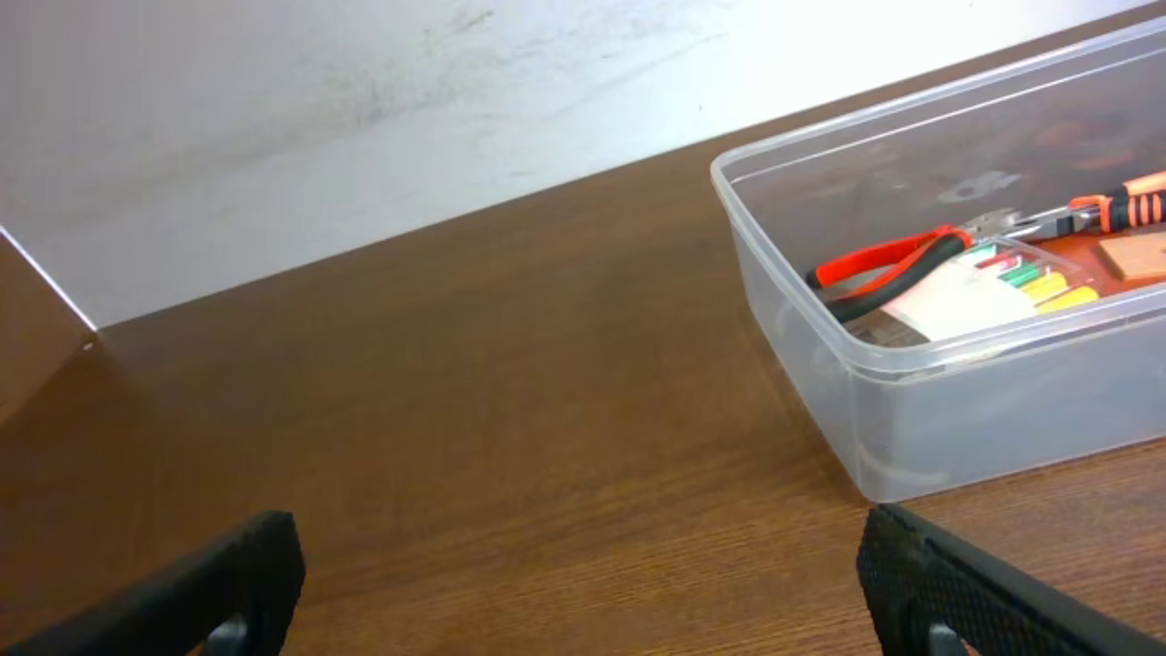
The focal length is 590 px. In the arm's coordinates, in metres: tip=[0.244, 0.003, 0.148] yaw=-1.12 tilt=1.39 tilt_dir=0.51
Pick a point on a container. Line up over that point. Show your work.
Container: pixel (944, 412)
Spot straight below the gripper: below the image
Offset right in the image ~ 0.107 m
Offset up in the image ~ 0.097 m
Image right, in the arm's axes = (cos(yaw), sin(yaw)) = (cos(-1.12), sin(-1.12)) = (0.436, -0.900)
Image up, in the arm's axes = (-sin(yaw), cos(yaw)) = (0.900, 0.436)
Move = offset right * image right + offset up * image up = 0.107 * (0.436, -0.900) + 0.097 * (0.900, 0.436) = (0.134, -0.054) m
Goal = tip + move = (0.244, 0.003) + (0.134, -0.054) = (0.378, -0.051) m
Distance to move = sqrt(0.134**2 + (-0.054)**2) = 0.144 m
Lined up to begin with (within 0.02 m)? 0.144 >= 0.02, so no
